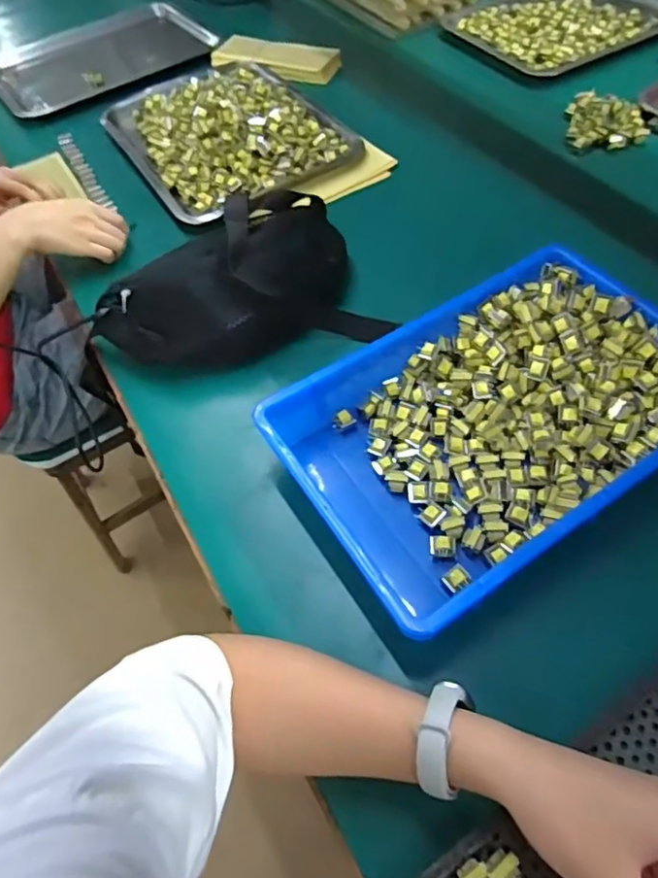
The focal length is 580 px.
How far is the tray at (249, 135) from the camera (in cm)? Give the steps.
Edge pixels: (101, 120), (365, 149)
Actual size ≈ 39.0 cm
Size in the image = sqrt((365 - 101)^2 + (149 - 120)^2) = 266 px
Distance = focal length * actual size / size in the image = 580 * 39.0 / 266 = 85.0 cm
